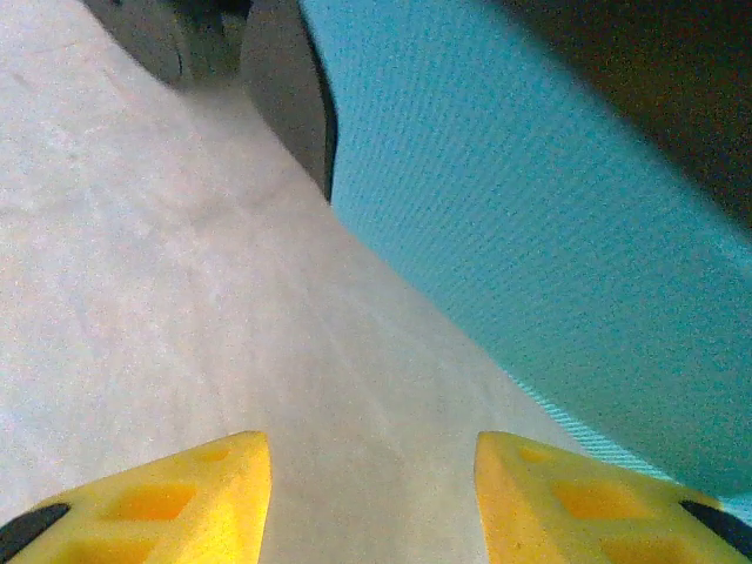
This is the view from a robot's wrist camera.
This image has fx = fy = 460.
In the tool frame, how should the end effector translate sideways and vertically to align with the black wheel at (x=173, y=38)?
Move 0.045 metres to the left and 0.077 metres up.
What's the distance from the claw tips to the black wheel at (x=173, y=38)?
It's 0.101 metres.
